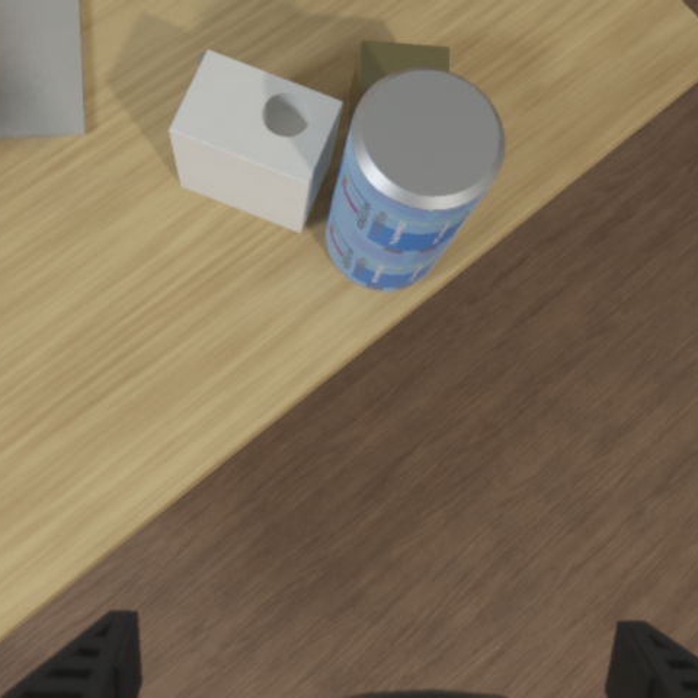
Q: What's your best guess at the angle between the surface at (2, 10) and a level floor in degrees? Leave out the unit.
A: 0
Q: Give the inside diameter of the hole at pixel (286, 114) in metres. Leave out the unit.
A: 0.024
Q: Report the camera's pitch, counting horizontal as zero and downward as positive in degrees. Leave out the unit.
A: 75
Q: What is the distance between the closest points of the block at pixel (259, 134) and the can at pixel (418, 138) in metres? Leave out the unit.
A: 0.012
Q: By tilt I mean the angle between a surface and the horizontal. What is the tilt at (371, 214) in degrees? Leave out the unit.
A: 90
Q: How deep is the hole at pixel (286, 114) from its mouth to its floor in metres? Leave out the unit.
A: 0.015
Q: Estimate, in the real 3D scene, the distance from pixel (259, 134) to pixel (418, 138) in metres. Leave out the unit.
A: 0.093
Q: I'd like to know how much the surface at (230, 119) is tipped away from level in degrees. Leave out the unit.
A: 0
